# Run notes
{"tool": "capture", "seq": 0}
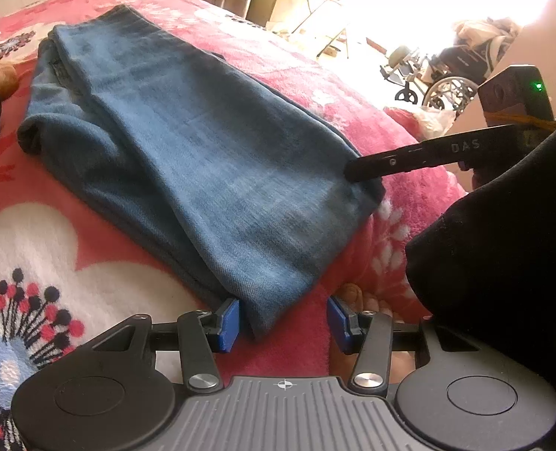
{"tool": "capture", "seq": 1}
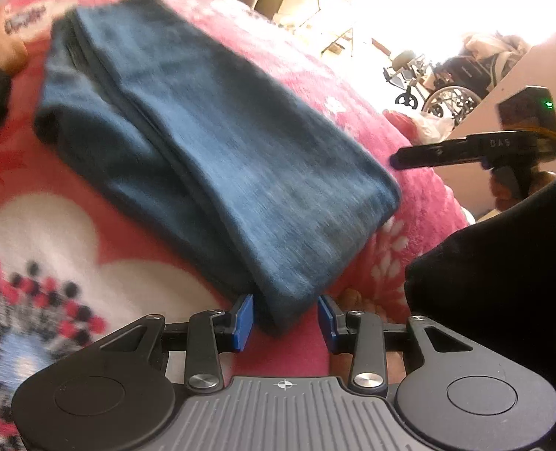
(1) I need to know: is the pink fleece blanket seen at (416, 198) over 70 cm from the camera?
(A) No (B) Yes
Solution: (A)
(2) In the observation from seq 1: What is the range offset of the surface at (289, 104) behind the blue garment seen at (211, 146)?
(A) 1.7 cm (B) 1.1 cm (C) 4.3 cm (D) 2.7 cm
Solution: (C)
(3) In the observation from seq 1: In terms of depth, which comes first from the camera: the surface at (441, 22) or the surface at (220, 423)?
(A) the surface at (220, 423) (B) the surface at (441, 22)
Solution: (A)
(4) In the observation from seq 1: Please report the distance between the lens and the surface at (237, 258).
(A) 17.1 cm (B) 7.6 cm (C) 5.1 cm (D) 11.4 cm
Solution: (A)
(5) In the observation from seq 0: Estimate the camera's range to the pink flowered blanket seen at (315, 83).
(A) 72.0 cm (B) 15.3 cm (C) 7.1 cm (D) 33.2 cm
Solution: (D)
